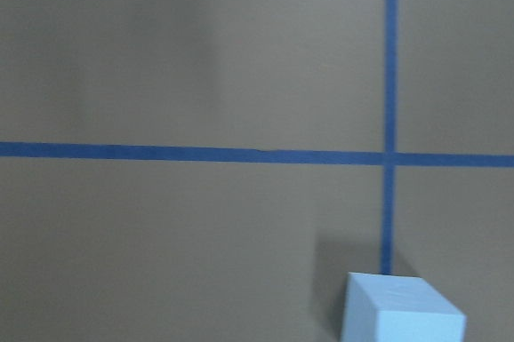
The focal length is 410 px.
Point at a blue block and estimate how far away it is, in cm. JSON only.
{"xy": [389, 308], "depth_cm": 25.9}
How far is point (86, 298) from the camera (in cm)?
29.5
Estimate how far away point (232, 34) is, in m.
0.296
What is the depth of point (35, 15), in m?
0.276
